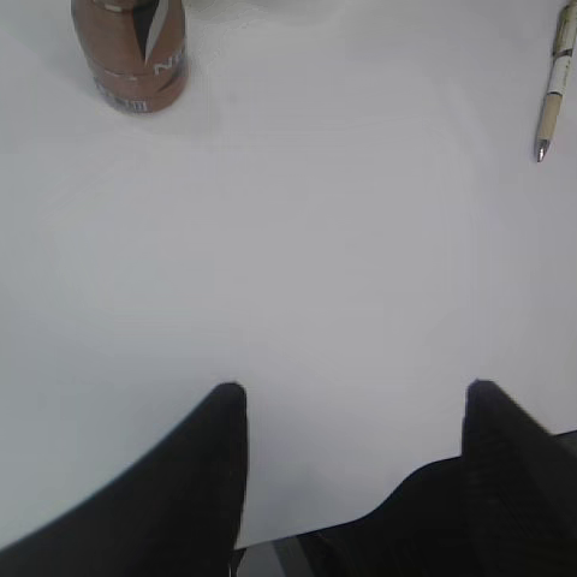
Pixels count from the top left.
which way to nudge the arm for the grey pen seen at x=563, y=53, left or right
Right.
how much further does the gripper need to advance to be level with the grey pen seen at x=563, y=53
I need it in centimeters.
39.2 cm.
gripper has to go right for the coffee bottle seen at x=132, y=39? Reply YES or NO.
NO.
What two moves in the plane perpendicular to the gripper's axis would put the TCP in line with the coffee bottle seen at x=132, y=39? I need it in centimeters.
10.9 cm left, 7.3 cm up.
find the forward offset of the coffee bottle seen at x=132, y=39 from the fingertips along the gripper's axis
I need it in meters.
0.216 m.
